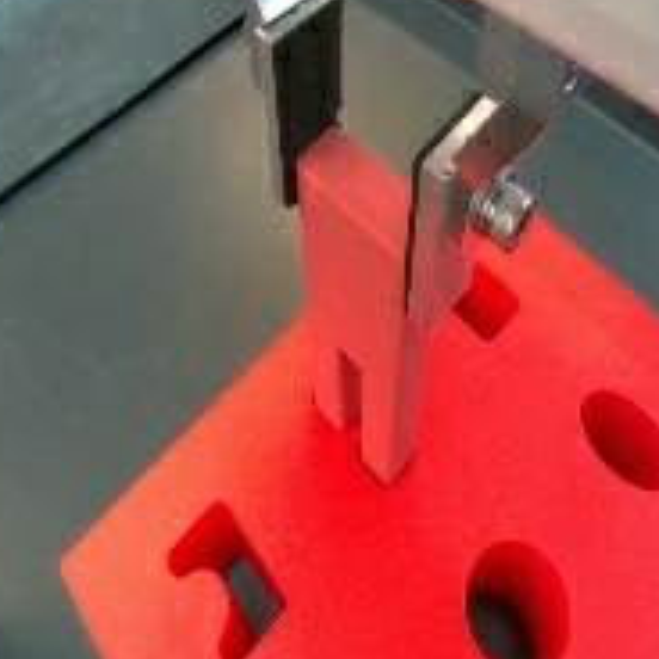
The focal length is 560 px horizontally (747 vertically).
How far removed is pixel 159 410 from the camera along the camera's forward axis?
0.28 metres

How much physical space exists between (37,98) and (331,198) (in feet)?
0.99

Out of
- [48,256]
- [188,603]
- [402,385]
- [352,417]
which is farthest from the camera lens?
[48,256]

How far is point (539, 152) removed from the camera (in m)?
0.35

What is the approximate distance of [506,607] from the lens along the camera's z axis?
228 millimetres

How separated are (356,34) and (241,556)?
297 mm

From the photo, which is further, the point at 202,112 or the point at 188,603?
the point at 202,112

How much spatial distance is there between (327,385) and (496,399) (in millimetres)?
70

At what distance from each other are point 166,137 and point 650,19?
1.132ft

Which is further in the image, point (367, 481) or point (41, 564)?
point (41, 564)

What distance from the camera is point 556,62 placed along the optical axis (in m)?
0.09

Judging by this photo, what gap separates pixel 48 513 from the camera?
26.3cm

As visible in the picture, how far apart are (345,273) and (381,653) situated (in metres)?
0.10

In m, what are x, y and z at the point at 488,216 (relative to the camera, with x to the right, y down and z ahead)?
(0.030, -0.016, 0.106)

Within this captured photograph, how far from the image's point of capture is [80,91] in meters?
0.37

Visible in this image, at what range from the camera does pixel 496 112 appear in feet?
0.34

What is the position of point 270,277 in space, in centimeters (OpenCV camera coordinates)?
(-3.3, -2.2, 31.6)

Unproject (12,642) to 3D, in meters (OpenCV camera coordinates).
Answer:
(-0.137, 0.102, 0.239)

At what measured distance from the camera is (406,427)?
0.617ft

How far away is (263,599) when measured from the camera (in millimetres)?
236

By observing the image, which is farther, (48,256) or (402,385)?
(48,256)

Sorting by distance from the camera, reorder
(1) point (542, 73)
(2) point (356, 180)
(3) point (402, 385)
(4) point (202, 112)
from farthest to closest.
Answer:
(4) point (202, 112) → (3) point (402, 385) → (2) point (356, 180) → (1) point (542, 73)
